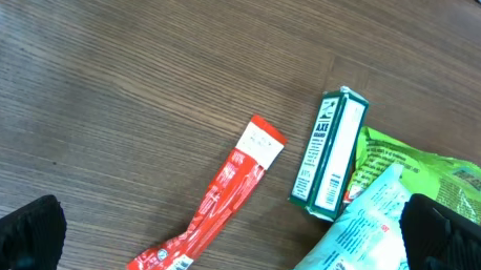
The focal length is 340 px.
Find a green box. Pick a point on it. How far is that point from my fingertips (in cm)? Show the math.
Where the fingertips would meet: at (231, 214), depth ≈ 9.5 cm
Green box: at (321, 181), depth ≈ 24.9 cm
Ahead = object depth - fingertip depth = 24.9 - 9.5 = 15.4 cm
Right of the fingertips ≈ 6.5 cm
Down from the fingertips ≈ 3.0 cm
Total distance = √(ahead² + right² + down²) = √(15.4² + 6.5² + 3.0²) = 17.0 cm
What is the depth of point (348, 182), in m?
0.262
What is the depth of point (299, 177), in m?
0.269
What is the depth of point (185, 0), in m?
0.273
